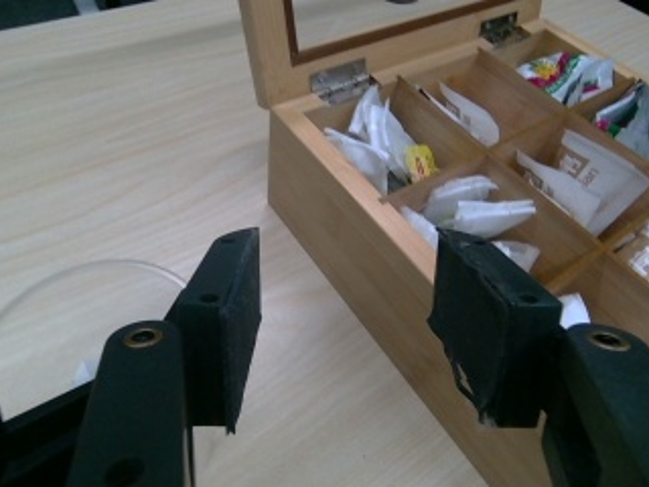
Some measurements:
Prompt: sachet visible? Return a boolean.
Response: True

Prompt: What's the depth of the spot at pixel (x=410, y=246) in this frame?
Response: Approximately 0.183 metres.

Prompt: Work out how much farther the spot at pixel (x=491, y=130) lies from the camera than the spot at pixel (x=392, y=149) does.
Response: Approximately 0.041 metres.

